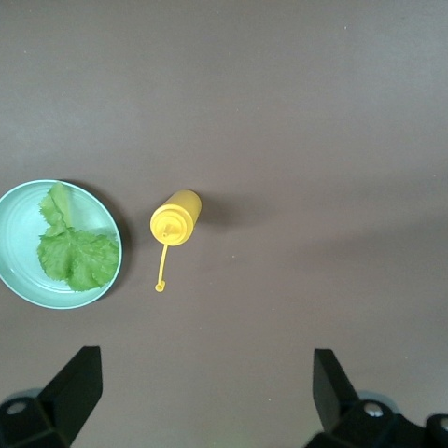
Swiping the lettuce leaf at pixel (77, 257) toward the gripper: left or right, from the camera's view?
right
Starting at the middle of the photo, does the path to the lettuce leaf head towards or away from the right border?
away from
